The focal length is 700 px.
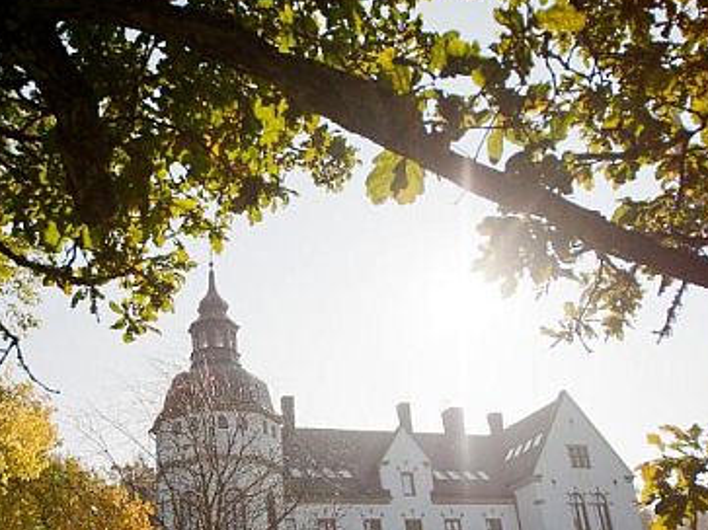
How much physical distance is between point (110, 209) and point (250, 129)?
1.53 metres

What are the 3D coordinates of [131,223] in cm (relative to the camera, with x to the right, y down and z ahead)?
(-186, -34, 575)

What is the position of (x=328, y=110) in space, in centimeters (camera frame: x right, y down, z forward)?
(-12, -65, 311)

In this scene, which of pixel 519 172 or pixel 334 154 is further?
pixel 334 154

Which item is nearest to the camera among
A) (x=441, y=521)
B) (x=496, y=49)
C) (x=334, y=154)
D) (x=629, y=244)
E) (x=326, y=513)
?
(x=629, y=244)

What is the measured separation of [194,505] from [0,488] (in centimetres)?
573

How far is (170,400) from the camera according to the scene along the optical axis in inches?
741

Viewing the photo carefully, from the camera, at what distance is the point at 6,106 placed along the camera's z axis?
5505 millimetres

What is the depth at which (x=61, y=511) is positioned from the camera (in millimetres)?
14678

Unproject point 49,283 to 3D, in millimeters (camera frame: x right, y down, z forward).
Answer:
(-2617, 159, 5802)

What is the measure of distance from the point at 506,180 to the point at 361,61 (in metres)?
2.82

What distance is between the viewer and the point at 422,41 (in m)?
5.43

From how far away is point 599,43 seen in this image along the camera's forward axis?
5.10 m

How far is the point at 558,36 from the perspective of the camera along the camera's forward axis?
4.88 m

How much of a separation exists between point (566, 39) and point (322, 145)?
1.96m

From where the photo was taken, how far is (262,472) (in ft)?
64.7

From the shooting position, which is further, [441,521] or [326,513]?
[441,521]

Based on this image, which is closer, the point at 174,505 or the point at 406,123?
the point at 406,123

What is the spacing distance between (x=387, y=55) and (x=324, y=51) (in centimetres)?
114

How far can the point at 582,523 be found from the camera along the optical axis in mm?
46204

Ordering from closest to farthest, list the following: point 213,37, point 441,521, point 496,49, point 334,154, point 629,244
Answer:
point 629,244, point 213,37, point 496,49, point 334,154, point 441,521

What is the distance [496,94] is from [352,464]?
1746 inches

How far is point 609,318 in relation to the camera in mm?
4645
